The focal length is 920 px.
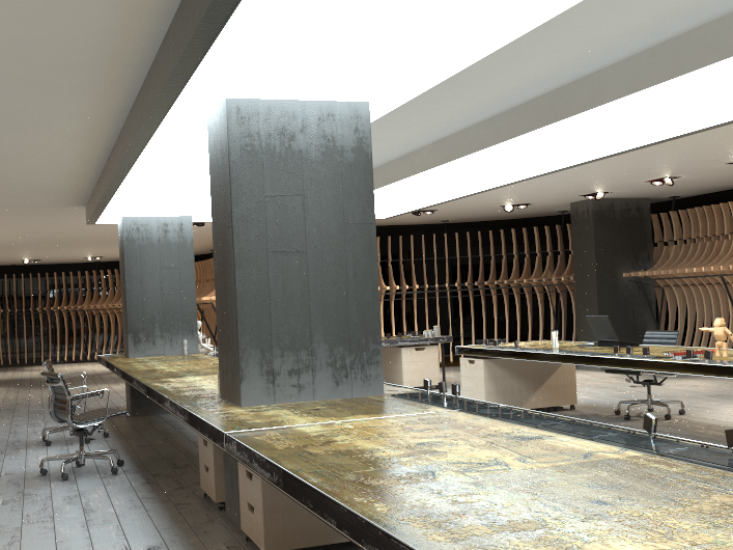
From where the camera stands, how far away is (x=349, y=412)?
4.79 m

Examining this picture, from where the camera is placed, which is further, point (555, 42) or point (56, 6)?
point (555, 42)

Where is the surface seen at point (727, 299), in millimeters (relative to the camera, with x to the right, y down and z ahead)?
(5469, 371, 13963)

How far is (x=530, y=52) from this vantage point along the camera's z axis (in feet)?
18.3

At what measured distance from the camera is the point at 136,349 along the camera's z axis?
11.6 m

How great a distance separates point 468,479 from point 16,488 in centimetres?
530

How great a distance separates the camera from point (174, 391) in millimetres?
6514

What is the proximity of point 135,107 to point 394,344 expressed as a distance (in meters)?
7.16

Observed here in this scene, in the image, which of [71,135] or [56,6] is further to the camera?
[71,135]

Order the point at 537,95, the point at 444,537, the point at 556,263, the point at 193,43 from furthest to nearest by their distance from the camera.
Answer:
the point at 556,263 > the point at 537,95 > the point at 193,43 > the point at 444,537

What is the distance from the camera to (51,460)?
25.0ft

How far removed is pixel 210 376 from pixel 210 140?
2.66m

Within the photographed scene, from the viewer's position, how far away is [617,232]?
1492 centimetres

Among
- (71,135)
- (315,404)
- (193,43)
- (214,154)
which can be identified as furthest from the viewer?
(71,135)

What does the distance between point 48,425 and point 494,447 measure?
8803 millimetres

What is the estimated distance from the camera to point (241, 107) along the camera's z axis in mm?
5368

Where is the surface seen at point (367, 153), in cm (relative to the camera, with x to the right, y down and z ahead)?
(1, -74, 562)

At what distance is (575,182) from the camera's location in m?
12.5

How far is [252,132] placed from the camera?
17.7 feet

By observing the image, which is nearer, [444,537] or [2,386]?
[444,537]

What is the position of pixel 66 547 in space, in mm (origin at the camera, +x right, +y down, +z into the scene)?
(-1711, 1555, 5213)

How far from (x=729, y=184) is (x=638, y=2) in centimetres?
985

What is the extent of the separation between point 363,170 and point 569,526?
3.62 meters
